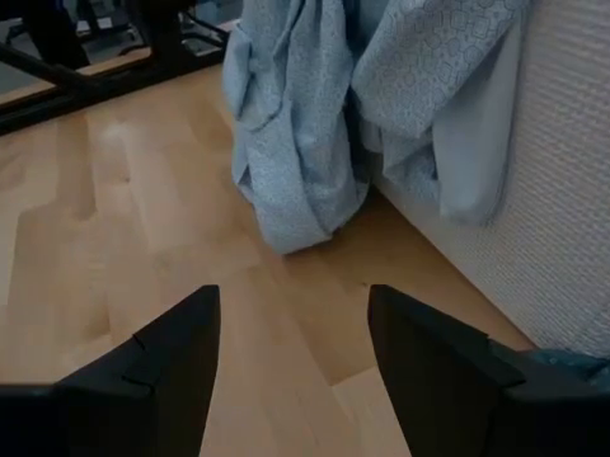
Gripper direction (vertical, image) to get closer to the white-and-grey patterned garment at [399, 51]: up.
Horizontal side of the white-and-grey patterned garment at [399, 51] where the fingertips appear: left
